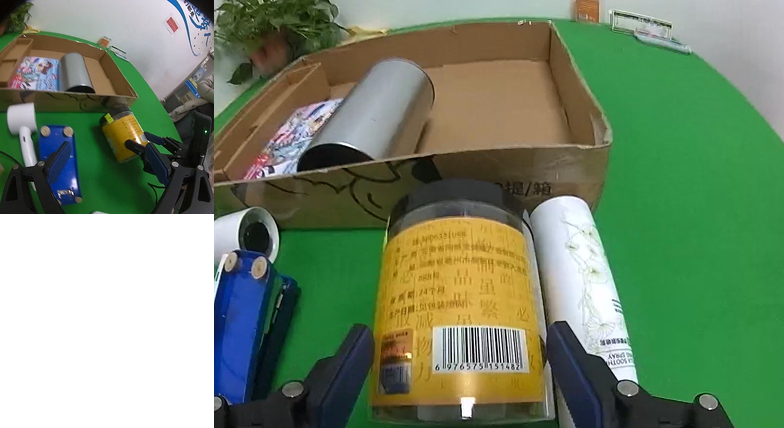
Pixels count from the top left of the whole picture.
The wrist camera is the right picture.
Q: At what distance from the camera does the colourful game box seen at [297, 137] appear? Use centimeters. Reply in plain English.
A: It's 32.0 cm away.
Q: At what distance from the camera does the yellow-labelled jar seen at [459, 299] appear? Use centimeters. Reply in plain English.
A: It's 11.2 cm away.
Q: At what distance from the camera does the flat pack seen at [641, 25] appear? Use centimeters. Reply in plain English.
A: It's 52.5 cm away.
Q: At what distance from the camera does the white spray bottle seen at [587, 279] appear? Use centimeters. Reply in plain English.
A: It's 15.7 cm away.
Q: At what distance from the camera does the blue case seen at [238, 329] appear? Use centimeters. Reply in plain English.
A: It's 16.3 cm away.
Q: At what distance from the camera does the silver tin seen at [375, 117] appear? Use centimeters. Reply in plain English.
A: It's 23.5 cm away.
